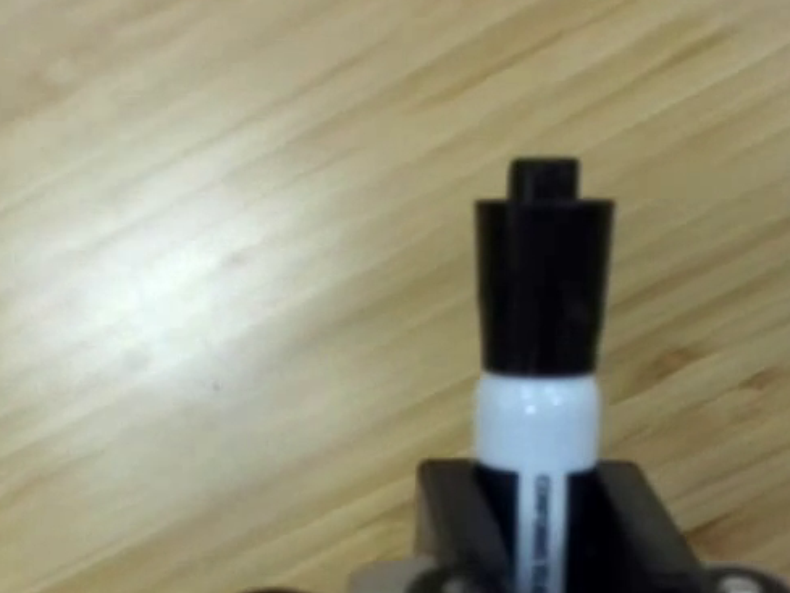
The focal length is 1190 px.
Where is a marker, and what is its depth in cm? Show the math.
Position in the image: (543, 228)
Edges: (475, 413), (598, 414)
Span in pixels = √((598 − 475)² + (414 − 413)²) = 123 px
Real span ≈ 1.6 cm
Distance = focal length × real span / span in pixels = 1190 × 1.6 / 123 = 15.5 cm
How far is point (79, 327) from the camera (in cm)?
25.4
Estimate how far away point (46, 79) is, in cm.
24.8
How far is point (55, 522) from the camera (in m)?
0.259
